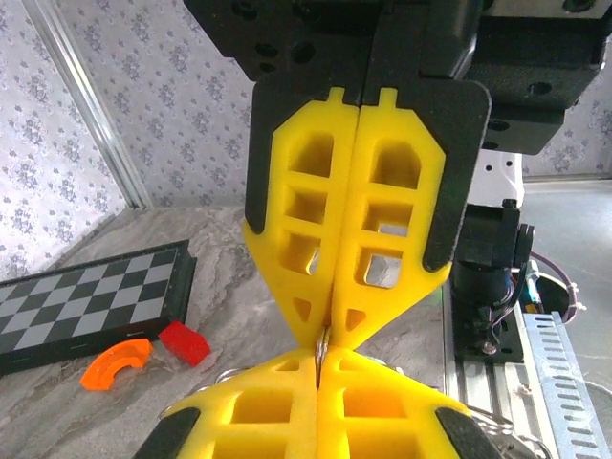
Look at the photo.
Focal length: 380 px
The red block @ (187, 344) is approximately 3.6 centimetres in width.
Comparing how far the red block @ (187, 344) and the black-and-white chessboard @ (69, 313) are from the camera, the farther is the black-and-white chessboard.
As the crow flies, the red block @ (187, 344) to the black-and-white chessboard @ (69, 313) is 20.9 centimetres.
